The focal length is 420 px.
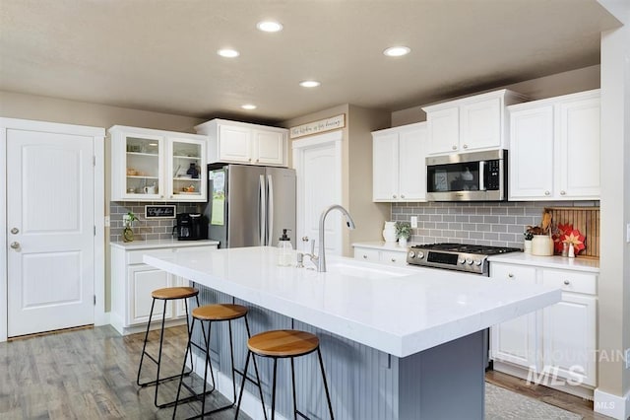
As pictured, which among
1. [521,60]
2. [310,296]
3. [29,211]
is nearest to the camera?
[310,296]

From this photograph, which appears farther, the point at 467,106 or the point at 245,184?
the point at 245,184

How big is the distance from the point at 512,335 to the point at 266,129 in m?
3.45

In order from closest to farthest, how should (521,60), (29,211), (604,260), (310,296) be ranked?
(310,296) → (604,260) → (521,60) → (29,211)

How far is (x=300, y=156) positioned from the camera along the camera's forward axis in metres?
5.26

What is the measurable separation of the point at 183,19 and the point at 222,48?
0.48 metres

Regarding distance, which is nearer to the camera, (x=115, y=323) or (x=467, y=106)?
(x=467, y=106)

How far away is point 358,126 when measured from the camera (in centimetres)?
463

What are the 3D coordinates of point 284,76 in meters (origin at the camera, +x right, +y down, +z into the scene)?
(-0.25, -1.13, 3.60)

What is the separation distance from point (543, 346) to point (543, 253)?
712mm

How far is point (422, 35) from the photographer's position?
2746 millimetres

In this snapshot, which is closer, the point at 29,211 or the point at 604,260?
the point at 604,260

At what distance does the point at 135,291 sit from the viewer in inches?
168

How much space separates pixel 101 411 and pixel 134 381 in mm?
459

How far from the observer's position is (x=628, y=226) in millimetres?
2664

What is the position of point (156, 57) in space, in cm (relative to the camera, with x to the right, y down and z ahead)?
(-118, -112, 313)

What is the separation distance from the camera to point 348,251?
455cm

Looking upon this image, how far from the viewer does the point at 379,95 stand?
164 inches

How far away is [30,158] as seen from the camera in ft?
13.8

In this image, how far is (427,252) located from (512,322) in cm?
87

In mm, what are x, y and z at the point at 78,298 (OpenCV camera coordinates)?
(-2495, 929, 4469)

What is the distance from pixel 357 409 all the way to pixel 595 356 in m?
1.91

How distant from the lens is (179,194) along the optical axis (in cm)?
487
